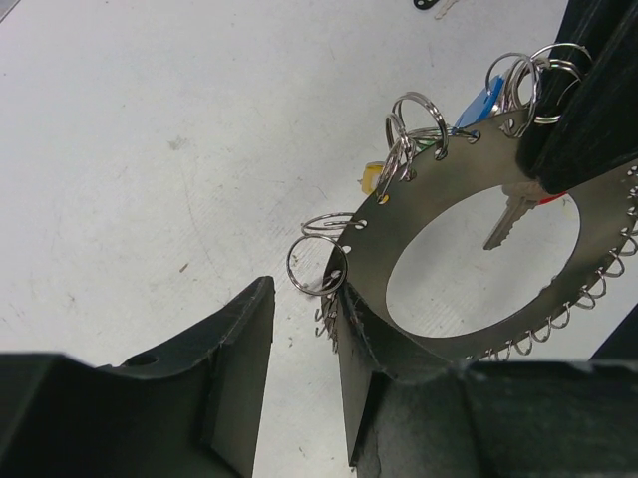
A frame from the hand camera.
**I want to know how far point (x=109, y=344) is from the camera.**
39.4 cm.

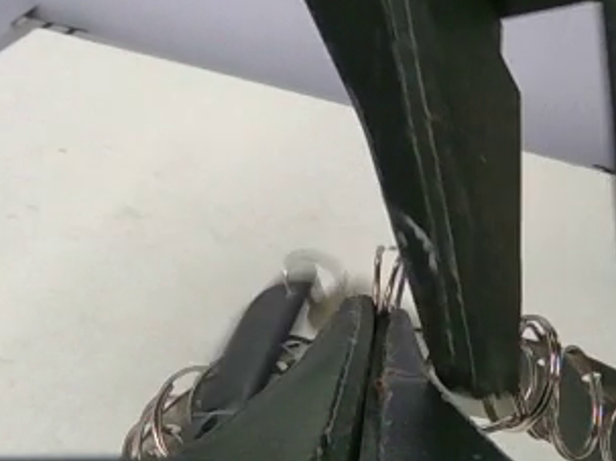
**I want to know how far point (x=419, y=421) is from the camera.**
8.9 cm.

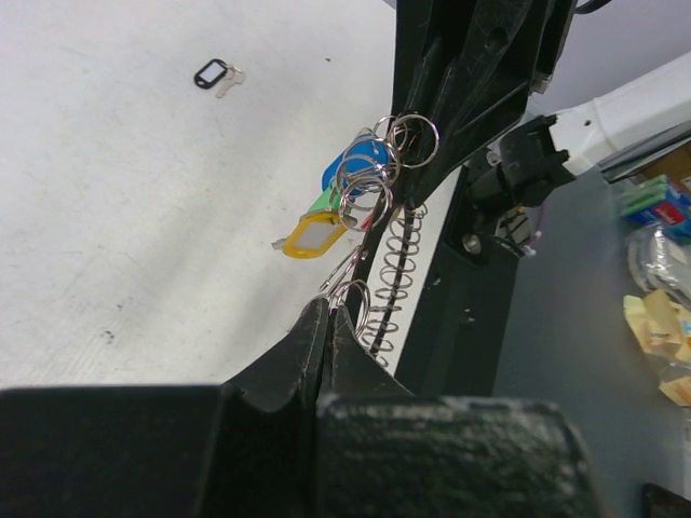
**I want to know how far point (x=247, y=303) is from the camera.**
41.7 cm.

